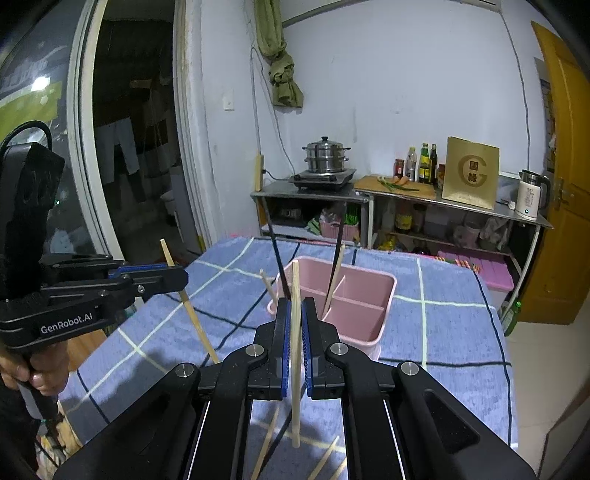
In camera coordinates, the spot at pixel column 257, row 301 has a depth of 17.9 in.
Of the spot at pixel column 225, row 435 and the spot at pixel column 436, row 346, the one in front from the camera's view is the spot at pixel column 225, row 435.
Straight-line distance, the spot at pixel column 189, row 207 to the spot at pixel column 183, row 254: 24.2 in.
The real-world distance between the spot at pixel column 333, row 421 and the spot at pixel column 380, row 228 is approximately 52.9 in.
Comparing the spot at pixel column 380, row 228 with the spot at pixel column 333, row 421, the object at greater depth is the spot at pixel column 380, row 228.
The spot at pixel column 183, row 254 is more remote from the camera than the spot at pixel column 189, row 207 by 15.1 in.
